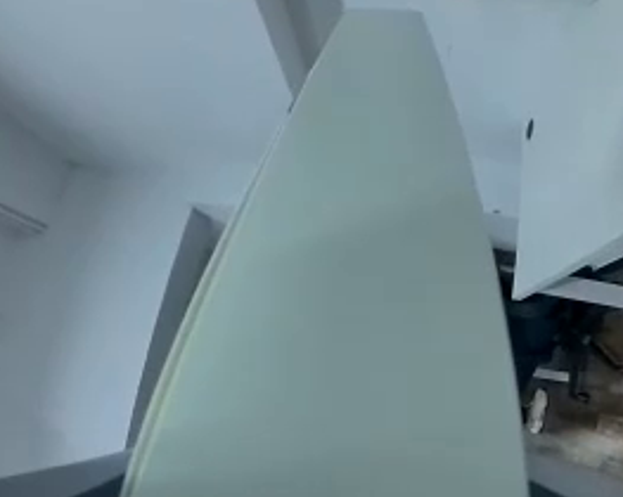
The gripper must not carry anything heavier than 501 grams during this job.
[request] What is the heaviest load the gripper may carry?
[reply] 501 grams
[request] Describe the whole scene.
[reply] A large, smooth, pale grey-green panel fills the middle of the view and narrows towards the top. Behind it are plain white walls or ceiling, with a white panel on the right. Below that panel are some dark objects and a patch of brownish floor.
[request] Given the spot at (95, 441) and the board @ (335, 360), return the one closer to the camera.
[reply] The board @ (335, 360) is closer.
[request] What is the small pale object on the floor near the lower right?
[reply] It looks like a shoe
[request] How far away from the viewer does the spot at (600, 145) sit?
[reply] Maybe 52.1 cm.
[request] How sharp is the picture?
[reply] Soft and a bit blurry
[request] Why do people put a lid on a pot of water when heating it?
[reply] So it boils faster
